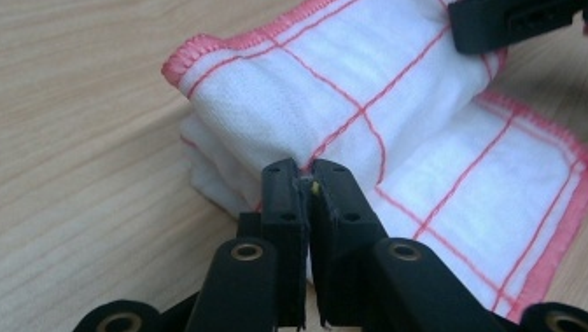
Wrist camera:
Query: Distance from the surface at column 13, row 318 to the surface at column 429, row 262? Measure in cm.
Result: The surface at column 429, row 262 and the surface at column 13, row 318 are 11.2 cm apart.
Query: Is the surface at column 429, row 262 more than 3 cm from where the picture was taken?
Result: Yes.
Query: From where this photo was taken, how far away is the surface at column 298, row 124? Measure in cm.
Result: From the viewpoint of this photo, the surface at column 298, row 124 is 10.3 cm away.
